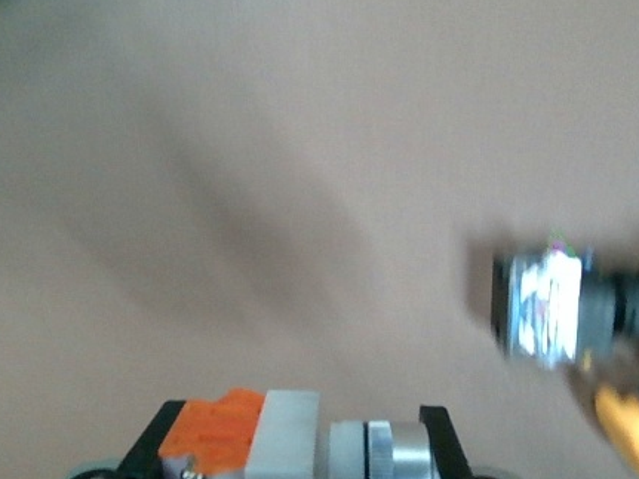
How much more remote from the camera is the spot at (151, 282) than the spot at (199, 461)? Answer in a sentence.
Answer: The spot at (151, 282) is farther by 103 millimetres.
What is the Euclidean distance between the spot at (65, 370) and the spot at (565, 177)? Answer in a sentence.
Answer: They're about 208 millimetres apart.
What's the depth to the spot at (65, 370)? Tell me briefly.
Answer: 230 millimetres, roughly.
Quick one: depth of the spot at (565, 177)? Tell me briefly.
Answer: 215 millimetres or so.
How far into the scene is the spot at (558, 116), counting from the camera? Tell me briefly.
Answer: 212 millimetres or so.
